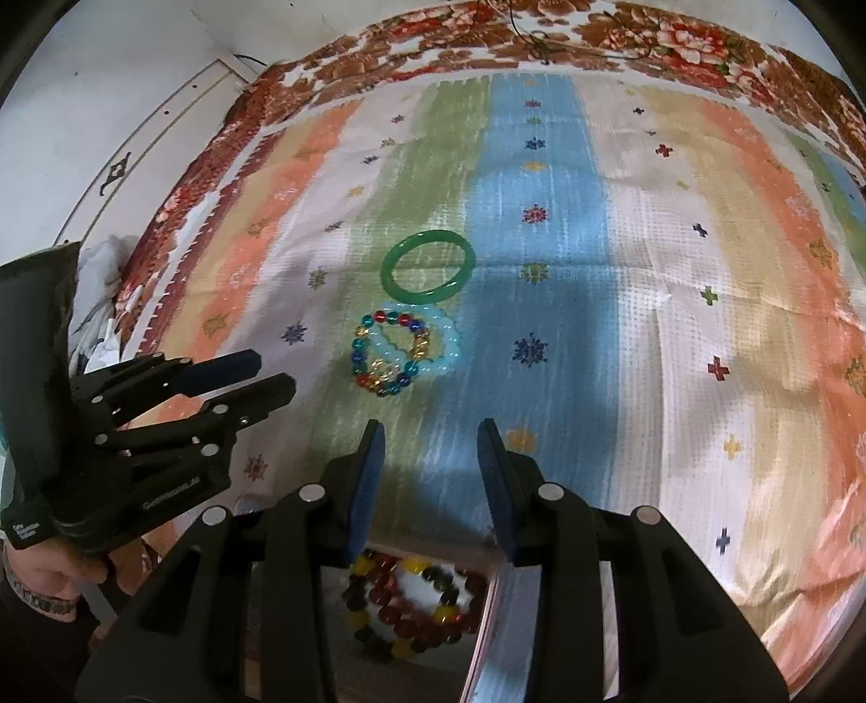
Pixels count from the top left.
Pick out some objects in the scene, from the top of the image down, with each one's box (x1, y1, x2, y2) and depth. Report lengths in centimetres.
green bangle: [380, 230, 476, 304]; 24.0 cm
colorful beaded bracelet: [350, 309, 429, 397]; 22.9 cm
colorful beaded bracelet: [343, 551, 487, 661]; 16.7 cm

